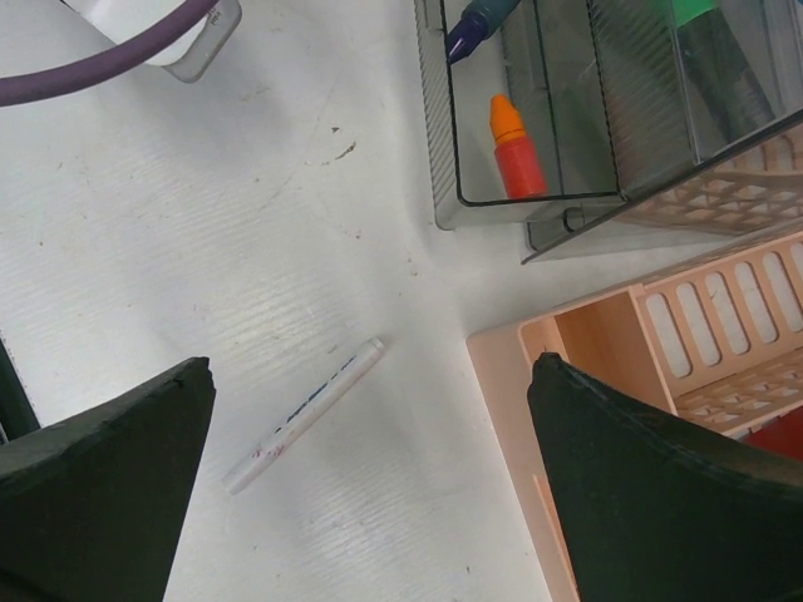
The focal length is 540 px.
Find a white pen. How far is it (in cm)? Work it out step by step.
Pixel: (358, 364)
Opposite edges: (228, 488), (380, 342)
Apparent span = sqrt((380 - 228)^2 + (488 - 342)^2) = 211 px
Physical span: about 12.2 cm
Depth = focal length * physical span / apparent span = 540 * 12.2 / 211 = 31.2 cm
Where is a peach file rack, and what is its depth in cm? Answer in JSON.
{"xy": [760, 326], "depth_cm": 36.9}
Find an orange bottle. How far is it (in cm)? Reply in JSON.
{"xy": [517, 153], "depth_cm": 28.1}
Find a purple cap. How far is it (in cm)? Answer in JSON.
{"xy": [469, 31], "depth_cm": 28.9}
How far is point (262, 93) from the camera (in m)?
0.349
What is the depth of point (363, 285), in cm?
34.0
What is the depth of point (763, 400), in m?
0.296
